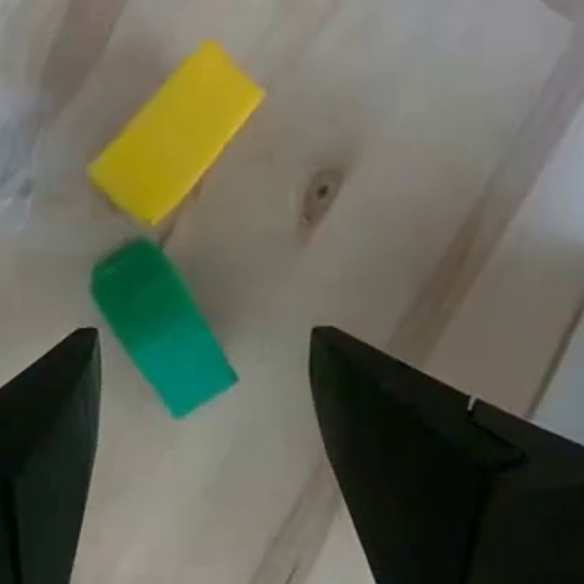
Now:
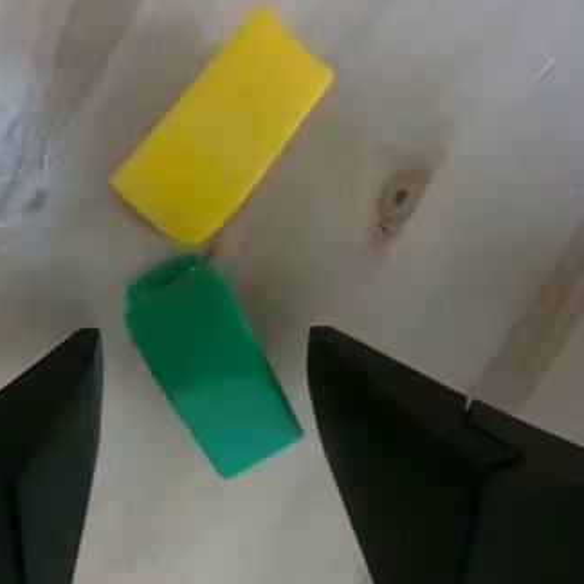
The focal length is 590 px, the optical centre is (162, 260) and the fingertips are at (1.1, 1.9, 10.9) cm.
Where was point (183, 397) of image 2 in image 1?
[140, 352]
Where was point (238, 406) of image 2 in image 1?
[185, 357]
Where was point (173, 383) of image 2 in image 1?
[132, 340]
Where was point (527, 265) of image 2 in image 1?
[423, 251]
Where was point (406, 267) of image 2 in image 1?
[326, 251]
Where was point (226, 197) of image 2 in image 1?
[176, 188]
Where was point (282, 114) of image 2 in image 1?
[221, 125]
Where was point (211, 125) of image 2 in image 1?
[166, 130]
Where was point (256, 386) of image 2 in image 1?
[200, 339]
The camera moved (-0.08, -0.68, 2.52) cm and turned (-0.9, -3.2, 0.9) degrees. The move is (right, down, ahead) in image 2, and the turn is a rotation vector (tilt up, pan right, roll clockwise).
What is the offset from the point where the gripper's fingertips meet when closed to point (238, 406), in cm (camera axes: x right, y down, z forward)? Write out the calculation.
Same point in image 1: (185, 357)
Lens distortion: small
Without the rotation = (185, 357) rotated by (0.9, 3.2, -0.9) degrees = (219, 347)
Parallax in y = 347 - 406 = -59 px
Pixels from centre = 347 - 260 = 87 px
Depth = (focal length * move down - pixels from centre * move ahead) / parallax = (590 * (-0.68) - 87 * 2.52) / (-59) = (-401.2 - 219.24) / (-59) = -620.44 / (-59) = 10.5 cm
Right of the camera = (x - centre x) * depth / focal length = (238 - 162) * 10.5 / 590 = 1.4 cm
Down from the camera = (y - centre y) * depth / focal length = (406 - 260) * 10.5 / 590 = 2.6 cm
Offset = (right, down, depth) - fingertips = (1.4, 2.6, 10.5) - (1.1, 1.9, 10.9) = (0.3, 0.7, -0.4) cm
Between the fingers? yes
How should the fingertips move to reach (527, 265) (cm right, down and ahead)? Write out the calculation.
Same point in image 1: (423, 251)
Lens distortion: small
Without the rotation = (423, 251) rotated by (0.9, 3.2, -0.9) degrees = (463, 237)
Parallax in x = 463 - 527 = -64 px
Pixels from centre = 463 - 162 = 301 px
Depth = (focal length * move right - pixels from centre * move ahead) / parallax = (590 * (-0.08) - 301 * 2.52) / (-64) = (-47.2 - 758.52) / (-64) = -805.72 / (-64) = 12.6 cm
Right of the camera = (x - centre x) * depth / focal length = (527 - 162) * 12.6 / 590 = 7.8 cm
Down from the camera = (y - centre y) * depth / focal length = (265 - 260) * 12.6 / 590 = 0.1 cm
Offset = (right, down, depth) - fingertips = (7.8, 0.1, 12.6) - (1.1, 1.9, 10.9) = (6.7, -1.8, 1.7) cm
Between the fingers? no
